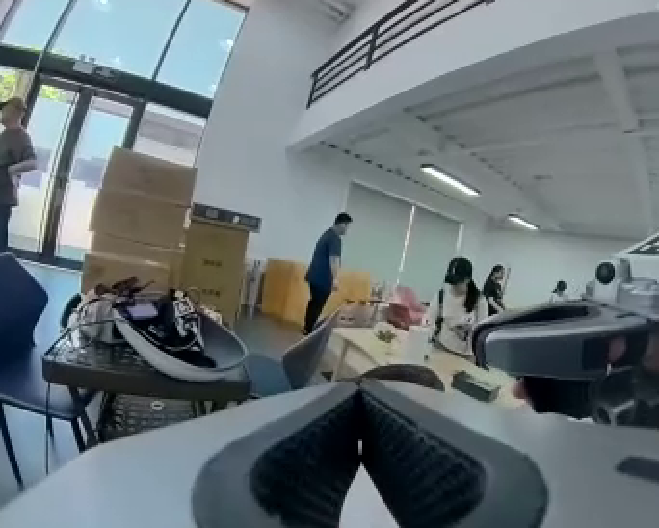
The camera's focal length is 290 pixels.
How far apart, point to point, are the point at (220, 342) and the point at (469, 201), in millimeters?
5792 millimeters
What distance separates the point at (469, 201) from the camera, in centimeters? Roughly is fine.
550 centimeters
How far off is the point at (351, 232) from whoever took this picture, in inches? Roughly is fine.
190 inches
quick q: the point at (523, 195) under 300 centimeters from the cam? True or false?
false
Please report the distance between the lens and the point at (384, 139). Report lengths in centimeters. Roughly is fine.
343 centimeters
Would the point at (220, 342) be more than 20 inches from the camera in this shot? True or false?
true
